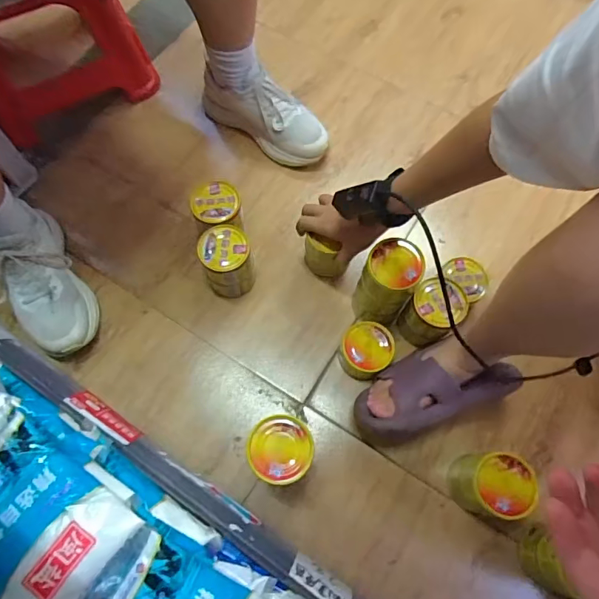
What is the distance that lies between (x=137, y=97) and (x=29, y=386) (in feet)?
2.006

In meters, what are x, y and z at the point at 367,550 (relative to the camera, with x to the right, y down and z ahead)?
(0.086, 0.318, 0.570)

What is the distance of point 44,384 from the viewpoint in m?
0.512

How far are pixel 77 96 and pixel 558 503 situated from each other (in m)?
0.926

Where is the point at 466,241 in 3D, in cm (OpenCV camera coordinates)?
(26.9, -9.3, 72.3)

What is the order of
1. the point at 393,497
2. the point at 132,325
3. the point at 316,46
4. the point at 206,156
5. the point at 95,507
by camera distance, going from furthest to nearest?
the point at 316,46, the point at 206,156, the point at 132,325, the point at 393,497, the point at 95,507

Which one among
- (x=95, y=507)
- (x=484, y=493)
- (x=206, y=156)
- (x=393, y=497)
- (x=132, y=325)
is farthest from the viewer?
(x=206, y=156)

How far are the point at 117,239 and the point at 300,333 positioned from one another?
0.348 metres

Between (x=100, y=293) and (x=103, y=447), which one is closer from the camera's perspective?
(x=103, y=447)

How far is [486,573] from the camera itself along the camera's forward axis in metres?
0.559

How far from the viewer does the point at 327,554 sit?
0.568 metres

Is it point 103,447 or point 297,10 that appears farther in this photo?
point 297,10

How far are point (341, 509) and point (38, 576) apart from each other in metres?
0.360

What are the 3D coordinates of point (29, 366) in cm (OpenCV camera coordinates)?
(-32.1, 7.9, 53.4)

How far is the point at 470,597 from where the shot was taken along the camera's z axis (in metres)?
0.548

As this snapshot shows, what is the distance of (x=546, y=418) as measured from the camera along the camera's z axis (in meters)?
0.625

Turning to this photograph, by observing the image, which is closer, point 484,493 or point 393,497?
point 484,493

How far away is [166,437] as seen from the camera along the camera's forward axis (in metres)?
0.628

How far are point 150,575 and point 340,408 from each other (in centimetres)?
34.4

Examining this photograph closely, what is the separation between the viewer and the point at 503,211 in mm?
702

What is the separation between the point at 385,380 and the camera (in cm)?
59.5

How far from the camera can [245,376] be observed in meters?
0.656

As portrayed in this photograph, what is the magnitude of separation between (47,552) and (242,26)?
665 mm
